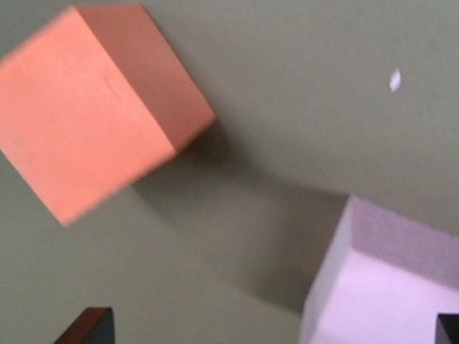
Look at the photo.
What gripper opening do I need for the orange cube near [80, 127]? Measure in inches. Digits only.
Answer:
3.1
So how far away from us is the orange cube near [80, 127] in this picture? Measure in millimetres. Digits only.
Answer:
196
